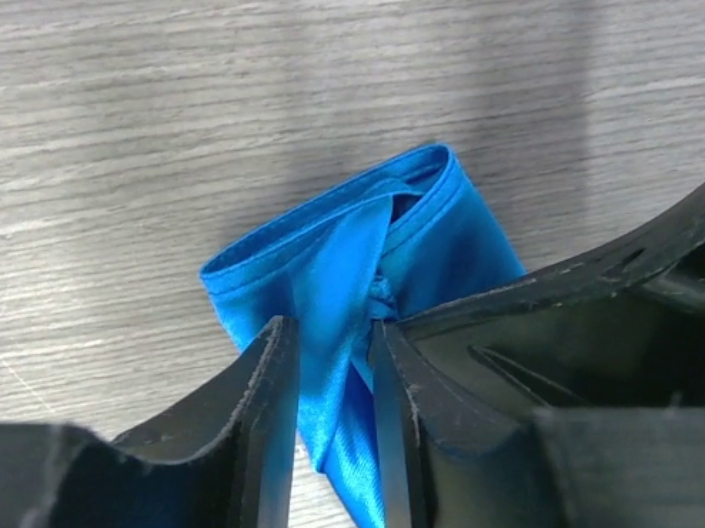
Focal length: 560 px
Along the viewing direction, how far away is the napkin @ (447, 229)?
163mm.
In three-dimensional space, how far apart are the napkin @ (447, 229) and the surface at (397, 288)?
23mm.
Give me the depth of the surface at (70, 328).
164mm.
